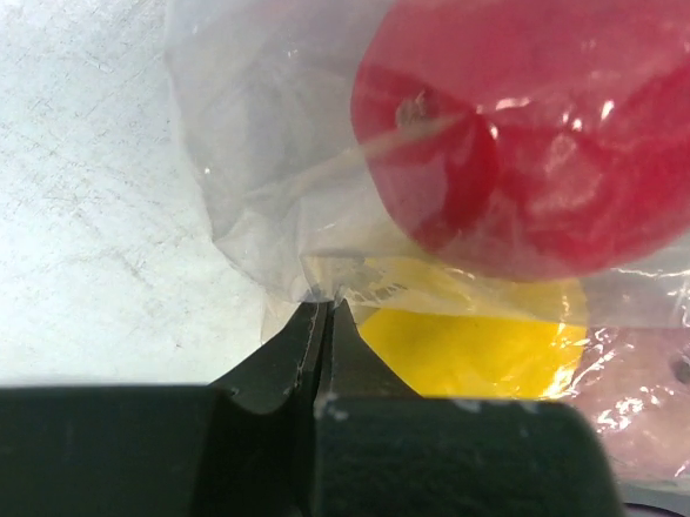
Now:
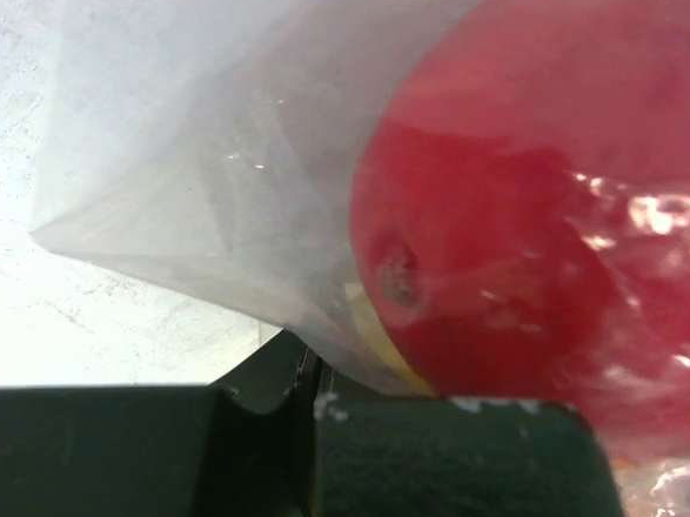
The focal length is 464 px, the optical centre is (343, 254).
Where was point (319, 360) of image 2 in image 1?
on the gripper
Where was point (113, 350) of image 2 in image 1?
[165, 307]
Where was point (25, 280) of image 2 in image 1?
[103, 229]
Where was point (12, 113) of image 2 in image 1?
[136, 64]
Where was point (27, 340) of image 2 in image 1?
[88, 296]
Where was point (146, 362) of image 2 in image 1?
[193, 320]
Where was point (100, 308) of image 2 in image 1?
[164, 260]
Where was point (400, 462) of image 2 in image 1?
on the gripper
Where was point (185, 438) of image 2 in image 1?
on the gripper
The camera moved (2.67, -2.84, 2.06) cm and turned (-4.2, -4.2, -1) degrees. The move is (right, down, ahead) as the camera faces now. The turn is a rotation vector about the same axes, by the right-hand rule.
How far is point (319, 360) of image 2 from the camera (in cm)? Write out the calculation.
In image 1: it moves with the camera, so can't triangulate
Depth by eye ≈ 9.3 cm
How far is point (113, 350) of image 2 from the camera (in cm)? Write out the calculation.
In image 1: (165, 307)
Lens distortion: small
Corrected for the turn = (165, 307) rotated by (4.2, 4.2, 1) degrees = (203, 269)
Disparity in x = 203 − 113 = 90 px
Pixels from centre = 203 − 343 = -140 px
Depth = (focal length × move right − pixels from centre × move ahead) / disparity = (464 × 2.67 − (-140) × 2.06) / 90 = (1238.88 − (-288.4)) / 90 = 1527.28 / 90 = 17.0 cm
